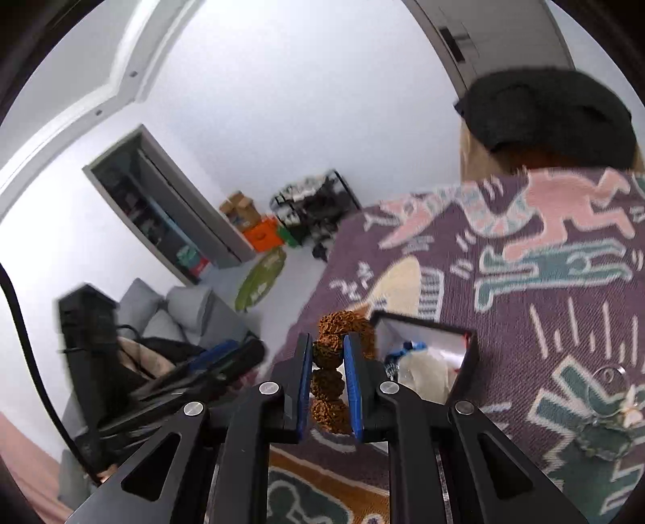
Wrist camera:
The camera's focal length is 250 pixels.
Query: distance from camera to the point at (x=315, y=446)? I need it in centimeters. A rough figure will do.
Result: Around 22 cm
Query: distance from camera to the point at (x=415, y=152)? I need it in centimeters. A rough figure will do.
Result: Around 141 cm
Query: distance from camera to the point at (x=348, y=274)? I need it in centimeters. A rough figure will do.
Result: Around 39 cm
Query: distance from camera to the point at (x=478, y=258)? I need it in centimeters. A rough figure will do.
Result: Around 27 cm
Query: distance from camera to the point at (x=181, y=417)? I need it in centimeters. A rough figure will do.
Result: Around 6 cm
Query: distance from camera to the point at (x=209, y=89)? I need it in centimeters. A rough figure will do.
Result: Around 142 cm
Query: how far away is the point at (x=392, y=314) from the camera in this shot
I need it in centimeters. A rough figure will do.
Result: Around 23 cm
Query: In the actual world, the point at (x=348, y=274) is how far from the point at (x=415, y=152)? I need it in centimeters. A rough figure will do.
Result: Around 142 cm
